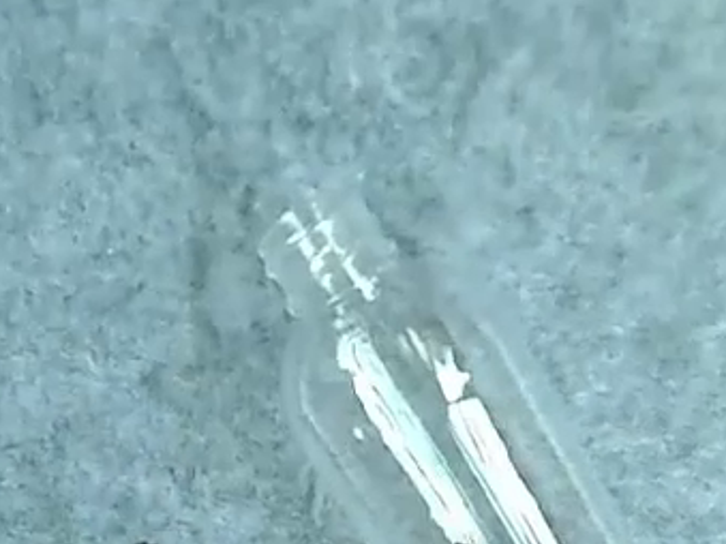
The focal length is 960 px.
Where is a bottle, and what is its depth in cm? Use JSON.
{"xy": [422, 427], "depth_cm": 18.9}
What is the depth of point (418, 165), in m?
0.166
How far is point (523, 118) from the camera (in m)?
0.163
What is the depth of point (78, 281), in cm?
17.3
